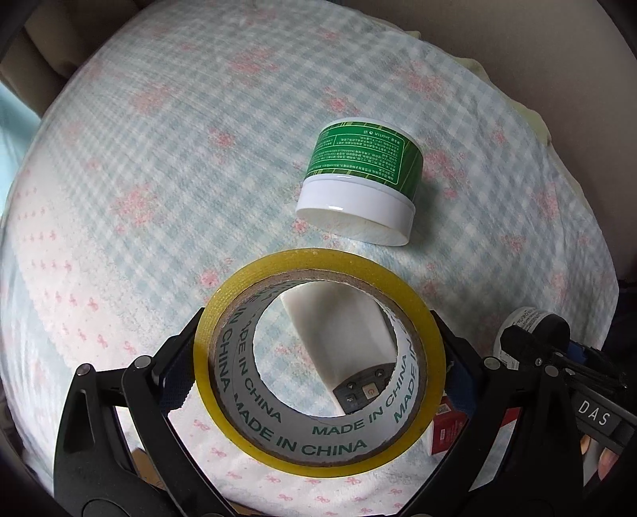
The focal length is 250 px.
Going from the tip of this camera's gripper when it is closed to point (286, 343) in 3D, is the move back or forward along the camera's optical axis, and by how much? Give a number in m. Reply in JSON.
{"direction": "forward", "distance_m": 0.068}

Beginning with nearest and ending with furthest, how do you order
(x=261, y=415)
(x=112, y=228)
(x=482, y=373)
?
1. (x=482, y=373)
2. (x=261, y=415)
3. (x=112, y=228)

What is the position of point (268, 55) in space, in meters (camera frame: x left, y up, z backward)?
(0.058, 0.238, -0.210)

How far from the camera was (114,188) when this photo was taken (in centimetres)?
17.2

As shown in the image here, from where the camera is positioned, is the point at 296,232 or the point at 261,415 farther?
the point at 296,232

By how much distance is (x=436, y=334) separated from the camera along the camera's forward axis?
7.6cm

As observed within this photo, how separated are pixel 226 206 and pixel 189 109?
0.12 meters

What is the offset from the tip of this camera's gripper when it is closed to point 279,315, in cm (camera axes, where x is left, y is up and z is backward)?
(3.2, -1.3, -6.9)

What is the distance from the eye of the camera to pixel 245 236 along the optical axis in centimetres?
20.0

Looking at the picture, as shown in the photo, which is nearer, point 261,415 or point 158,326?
point 261,415

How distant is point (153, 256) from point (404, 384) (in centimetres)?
20.9

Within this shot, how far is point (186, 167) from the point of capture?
0.19m

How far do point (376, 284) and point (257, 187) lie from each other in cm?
16.2

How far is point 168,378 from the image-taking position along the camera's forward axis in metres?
0.06

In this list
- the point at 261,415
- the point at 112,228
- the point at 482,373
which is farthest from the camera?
the point at 112,228

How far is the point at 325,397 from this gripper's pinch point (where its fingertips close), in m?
0.12

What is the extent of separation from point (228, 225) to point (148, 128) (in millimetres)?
149

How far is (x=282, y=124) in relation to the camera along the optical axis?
0.21 m

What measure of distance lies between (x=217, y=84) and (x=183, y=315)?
0.24 meters

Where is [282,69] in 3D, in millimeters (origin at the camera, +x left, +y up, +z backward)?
(40, 211, -212)

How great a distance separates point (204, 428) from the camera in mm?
170

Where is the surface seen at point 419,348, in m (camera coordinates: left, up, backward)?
(-0.035, -0.032, -0.076)

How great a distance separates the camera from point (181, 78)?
0.632ft

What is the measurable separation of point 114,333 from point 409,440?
0.800ft

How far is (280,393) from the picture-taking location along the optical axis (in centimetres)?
19.2

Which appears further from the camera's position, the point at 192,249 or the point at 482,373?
the point at 192,249

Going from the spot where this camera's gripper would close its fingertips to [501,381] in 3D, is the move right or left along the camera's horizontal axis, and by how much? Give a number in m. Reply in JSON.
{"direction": "right", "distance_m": 0.060}
